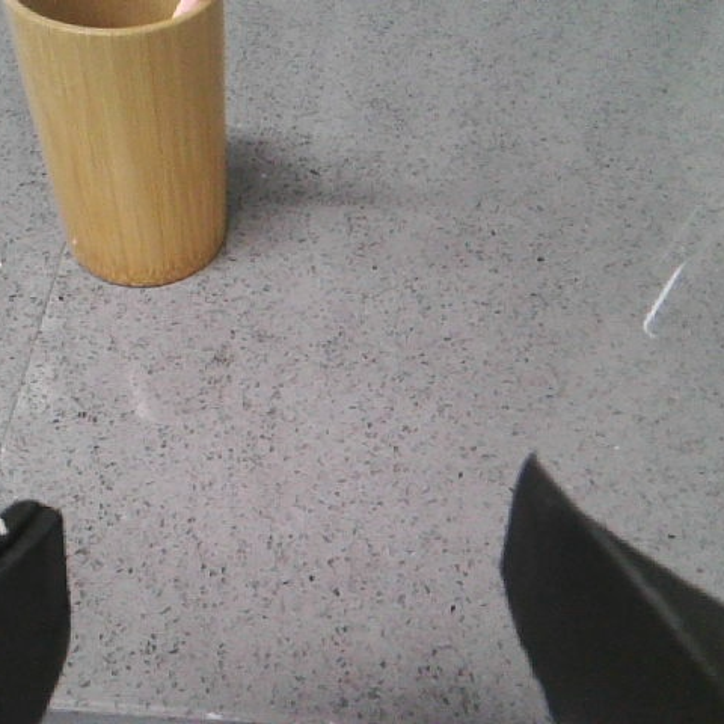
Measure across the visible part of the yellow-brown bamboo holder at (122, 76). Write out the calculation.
Physical span ~ 7.4 cm
Edges: (42, 143), (224, 141)
Span in the image = sqrt((224 - 42)**2 + (143 - 141)**2) = 182 px
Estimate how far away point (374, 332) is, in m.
0.34
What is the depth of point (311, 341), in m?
0.34
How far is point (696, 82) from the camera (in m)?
0.46
